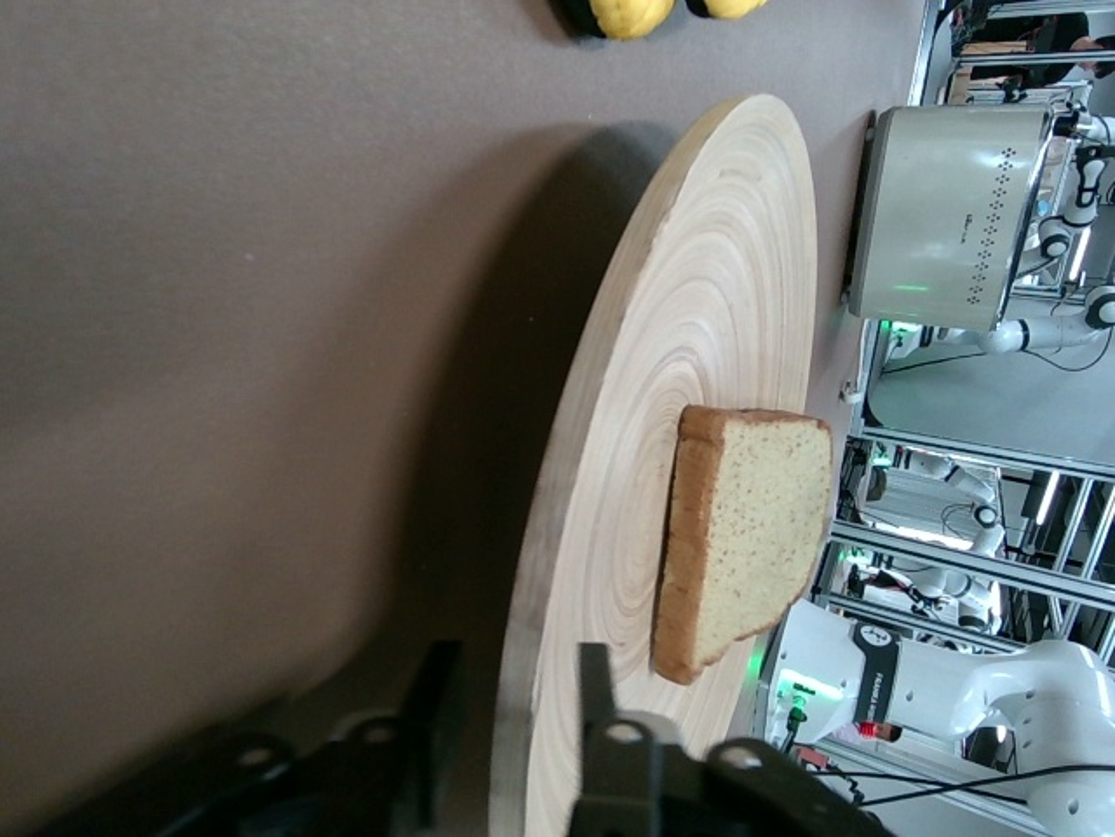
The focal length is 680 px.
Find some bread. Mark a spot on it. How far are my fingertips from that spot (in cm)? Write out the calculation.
Where the fingertips would meet: pixel (520, 681), depth ≈ 16.4 cm
Bread: pixel (753, 469), depth ≈ 28.1 cm
Ahead = object depth − fingertip depth = 28.1 − 16.4 = 11.7 cm
Right of the fingertips ≈ 9.0 cm
Down from the fingertips ≈ -4.4 cm
Straight-line distance = √(ahead² + right² + down²) = √(11.7² + 9.0² + (-4.4)²) = 15.4 cm
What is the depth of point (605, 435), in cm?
18.7
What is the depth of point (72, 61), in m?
0.076
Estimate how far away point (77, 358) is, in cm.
8.2
